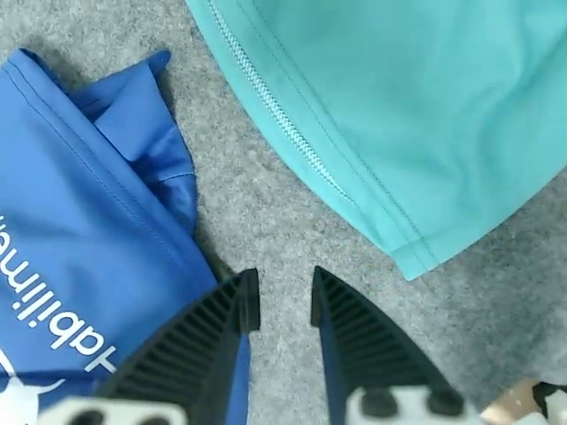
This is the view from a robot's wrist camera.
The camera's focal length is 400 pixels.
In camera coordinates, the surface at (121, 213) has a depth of 208 mm.
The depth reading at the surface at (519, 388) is 241 mm.
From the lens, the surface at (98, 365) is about 212 mm away.
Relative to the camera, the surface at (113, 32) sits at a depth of 229 mm.
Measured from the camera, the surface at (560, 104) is 201 mm away.
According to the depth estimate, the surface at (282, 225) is 239 mm from the camera.
